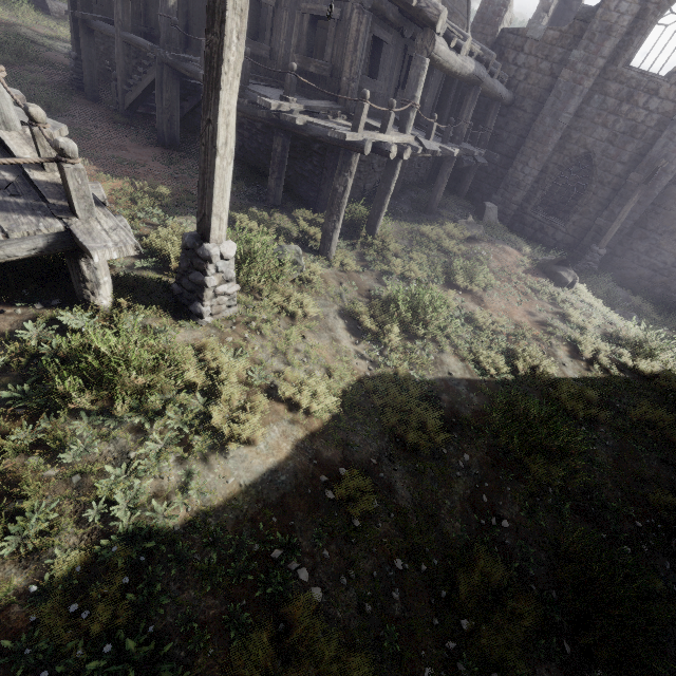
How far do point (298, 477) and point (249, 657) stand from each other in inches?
61.1

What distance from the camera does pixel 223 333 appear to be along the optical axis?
17.0 ft

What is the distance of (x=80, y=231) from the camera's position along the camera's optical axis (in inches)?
148

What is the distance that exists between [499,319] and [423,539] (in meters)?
6.11

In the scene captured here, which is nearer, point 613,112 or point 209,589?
point 209,589

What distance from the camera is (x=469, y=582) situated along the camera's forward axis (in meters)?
3.92

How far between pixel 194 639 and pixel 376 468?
8.99 ft

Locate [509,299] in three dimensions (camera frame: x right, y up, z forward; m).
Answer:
(4.97, 1.12, 9.79)

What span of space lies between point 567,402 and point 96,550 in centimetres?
754

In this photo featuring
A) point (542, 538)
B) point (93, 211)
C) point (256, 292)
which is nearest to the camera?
point (93, 211)

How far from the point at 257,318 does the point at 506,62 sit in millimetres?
18368

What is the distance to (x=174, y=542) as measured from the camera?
2988mm

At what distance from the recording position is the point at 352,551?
364 centimetres

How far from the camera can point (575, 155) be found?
50.8ft

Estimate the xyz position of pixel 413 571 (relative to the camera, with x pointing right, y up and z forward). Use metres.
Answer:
(0.81, -2.51, 3.63)

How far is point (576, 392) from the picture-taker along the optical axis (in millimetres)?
7141

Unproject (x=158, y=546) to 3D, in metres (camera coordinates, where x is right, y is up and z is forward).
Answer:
(-1.52, -1.78, 2.88)

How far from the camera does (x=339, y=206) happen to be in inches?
325

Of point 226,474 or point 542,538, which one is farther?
point 542,538

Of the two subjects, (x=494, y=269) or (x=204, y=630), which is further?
(x=494, y=269)

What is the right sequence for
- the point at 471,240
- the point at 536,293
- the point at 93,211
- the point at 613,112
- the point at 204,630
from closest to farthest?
the point at 204,630, the point at 93,211, the point at 536,293, the point at 471,240, the point at 613,112

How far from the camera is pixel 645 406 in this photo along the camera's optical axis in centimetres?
707

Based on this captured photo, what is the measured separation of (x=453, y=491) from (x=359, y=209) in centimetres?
1001
